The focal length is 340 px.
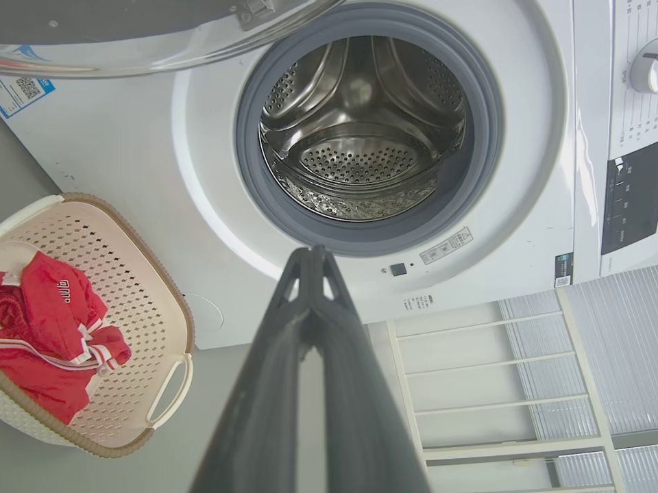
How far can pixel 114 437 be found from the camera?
409mm

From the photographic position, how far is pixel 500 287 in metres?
0.54

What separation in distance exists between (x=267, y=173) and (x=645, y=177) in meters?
0.51

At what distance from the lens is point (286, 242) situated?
1.791 feet

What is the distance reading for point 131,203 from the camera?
1.664 feet

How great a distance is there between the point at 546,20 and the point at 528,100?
0.08 meters

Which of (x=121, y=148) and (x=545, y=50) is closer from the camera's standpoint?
(x=545, y=50)

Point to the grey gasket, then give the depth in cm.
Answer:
[249,136], 45.0 cm

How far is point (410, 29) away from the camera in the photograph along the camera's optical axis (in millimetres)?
362

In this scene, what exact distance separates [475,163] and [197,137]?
0.38m

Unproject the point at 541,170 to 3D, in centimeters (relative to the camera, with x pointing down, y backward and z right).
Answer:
(-9.7, -43.5, 27.2)

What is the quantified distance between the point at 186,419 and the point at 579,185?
31.18 inches

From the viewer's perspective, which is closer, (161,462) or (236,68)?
(236,68)

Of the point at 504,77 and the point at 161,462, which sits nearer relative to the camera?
the point at 504,77

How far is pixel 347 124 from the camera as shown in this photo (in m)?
0.74

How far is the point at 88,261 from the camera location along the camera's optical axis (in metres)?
0.50

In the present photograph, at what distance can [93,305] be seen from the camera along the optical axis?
20.64 inches

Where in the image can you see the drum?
[360, 136]

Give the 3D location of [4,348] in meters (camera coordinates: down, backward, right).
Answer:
(0.118, -0.363, -0.372)
